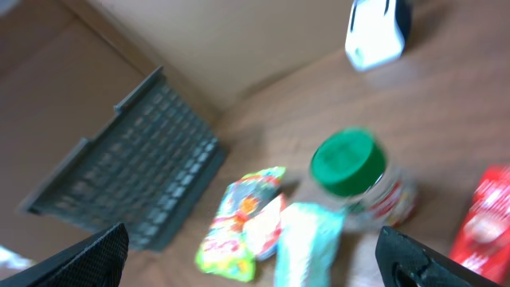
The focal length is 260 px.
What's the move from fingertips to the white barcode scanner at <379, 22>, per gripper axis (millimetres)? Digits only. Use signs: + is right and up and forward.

[203, 75, 390]

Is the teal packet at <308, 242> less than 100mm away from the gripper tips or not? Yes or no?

no

